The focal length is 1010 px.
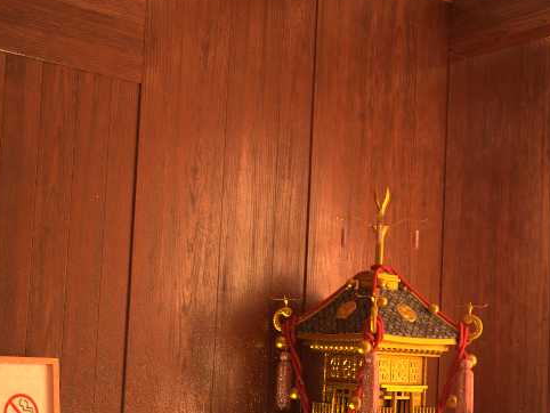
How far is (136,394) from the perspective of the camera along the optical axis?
141 inches

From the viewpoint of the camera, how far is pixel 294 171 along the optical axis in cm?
414

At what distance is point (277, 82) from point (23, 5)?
108 centimetres

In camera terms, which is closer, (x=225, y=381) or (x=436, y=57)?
(x=225, y=381)

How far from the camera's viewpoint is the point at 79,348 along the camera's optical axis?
348cm

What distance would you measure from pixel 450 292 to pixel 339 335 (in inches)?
42.3

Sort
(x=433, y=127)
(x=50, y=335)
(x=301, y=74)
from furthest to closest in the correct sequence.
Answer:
1. (x=433, y=127)
2. (x=301, y=74)
3. (x=50, y=335)

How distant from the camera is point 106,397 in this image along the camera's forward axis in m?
3.53

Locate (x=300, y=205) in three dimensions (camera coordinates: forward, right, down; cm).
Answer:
(414, 11, 0)

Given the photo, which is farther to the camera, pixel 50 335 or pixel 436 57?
pixel 436 57

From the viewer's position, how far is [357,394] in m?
3.60

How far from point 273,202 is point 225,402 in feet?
2.69

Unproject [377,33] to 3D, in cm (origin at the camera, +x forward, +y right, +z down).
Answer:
(450, 45, -76)

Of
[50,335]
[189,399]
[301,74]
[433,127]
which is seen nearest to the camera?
[50,335]

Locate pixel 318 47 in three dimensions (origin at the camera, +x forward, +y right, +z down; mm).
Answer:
(4266, 185, -658)

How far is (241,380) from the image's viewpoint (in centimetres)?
388

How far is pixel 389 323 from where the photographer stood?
3.68 m

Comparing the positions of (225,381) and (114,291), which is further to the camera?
(225,381)

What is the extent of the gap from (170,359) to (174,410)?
186 millimetres

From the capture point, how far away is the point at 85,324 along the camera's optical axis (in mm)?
3503

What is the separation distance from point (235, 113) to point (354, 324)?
96 cm

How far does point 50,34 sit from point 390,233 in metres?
1.71

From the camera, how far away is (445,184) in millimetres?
4674
